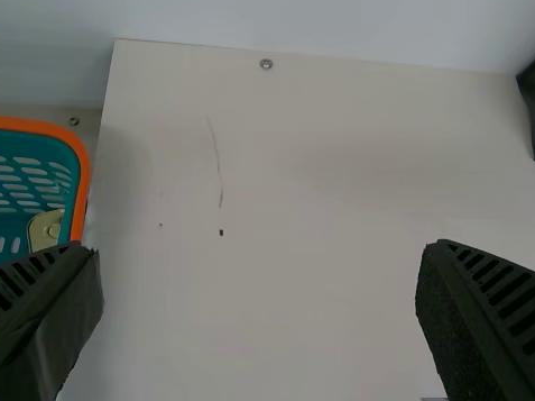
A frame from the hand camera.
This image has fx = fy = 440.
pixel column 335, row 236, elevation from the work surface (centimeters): 0.0
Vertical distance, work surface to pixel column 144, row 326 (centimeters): 0.0
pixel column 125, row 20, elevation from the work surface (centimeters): 2.9
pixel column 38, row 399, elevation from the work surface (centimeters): 31.2
